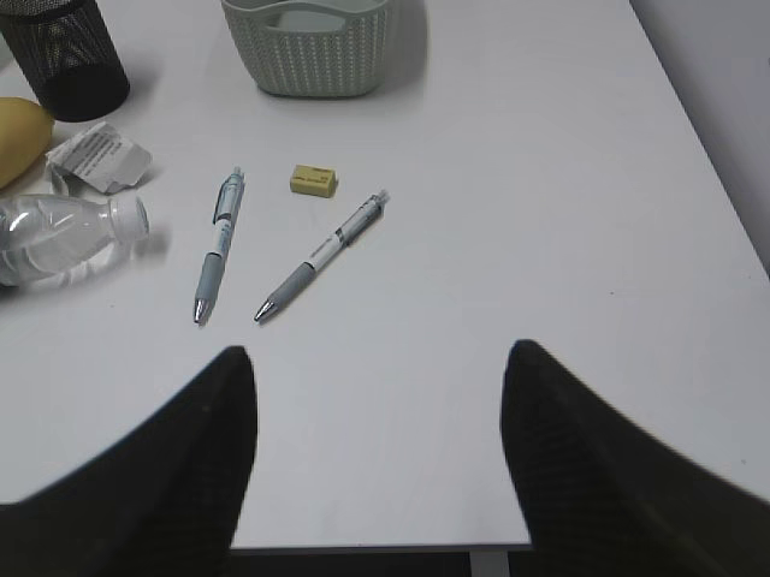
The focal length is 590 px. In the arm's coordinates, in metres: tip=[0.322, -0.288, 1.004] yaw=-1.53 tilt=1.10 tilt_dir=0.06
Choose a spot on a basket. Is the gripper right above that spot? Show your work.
Basket: at (319, 48)
Going straight down, the gripper lands: below the image
Gap right in the image ~ -0.049 m
Gap up in the image ~ 0.392 m
Image right, in the arm's axes = (cos(yaw), sin(yaw)) = (cos(-1.53), sin(-1.53)) = (0.041, -0.999)
Image up, in the arm's axes = (-sin(yaw), cos(yaw)) = (0.999, 0.041)
Move = gap right * image right + gap up * image up = -0.049 * (0.041, -0.999) + 0.392 * (0.999, 0.041) = (0.390, 0.065) m
Target = tip + move = (0.322, -0.288) + (0.390, 0.065) = (0.712, -0.223) m
Distance to move = sqrt(0.390**2 + 0.065**2) = 0.395 m
Lined up (within 0.02 m)? 0.395 >= 0.02, so no
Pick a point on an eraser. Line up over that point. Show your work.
Eraser: at (314, 180)
Going straight down, the gripper lands: below the image
Gap right in the image ~ -0.053 m
Gap up in the image ~ 0.286 m
Image right, in the arm's axes = (cos(yaw), sin(yaw)) = (cos(-1.53), sin(-1.53)) = (0.041, -0.999)
Image up, in the arm's axes = (-sin(yaw), cos(yaw)) = (0.999, 0.041)
Move = gap right * image right + gap up * image up = -0.053 * (0.041, -0.999) + 0.286 * (0.999, 0.041) = (0.284, 0.065) m
Target = tip + move = (0.322, -0.288) + (0.284, 0.065) = (0.606, -0.223) m
Distance to move = sqrt(0.284**2 + 0.065**2) = 0.291 m
Lined up before the move (within 0.02 m)? 0.291 >= 0.02, so no
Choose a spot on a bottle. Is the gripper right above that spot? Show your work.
Bottle: at (52, 233)
Going straight down, the gripper lands: below the image
Gap right in the image ~ -0.218 m
Gap up in the image ~ 0.209 m
Image right, in the arm's axes = (cos(yaw), sin(yaw)) = (cos(-1.53), sin(-1.53)) = (0.041, -0.999)
Image up, in the arm's axes = (-sin(yaw), cos(yaw)) = (0.999, 0.041)
Move = gap right * image right + gap up * image up = -0.218 * (0.041, -0.999) + 0.209 * (0.999, 0.041) = (0.200, 0.226) m
Target = tip + move = (0.322, -0.288) + (0.200, 0.226) = (0.522, -0.062) m
Distance to move = sqrt(0.200**2 + 0.226**2) = 0.302 m
Lined up (within 0.02 m)? 0.302 >= 0.02, so no
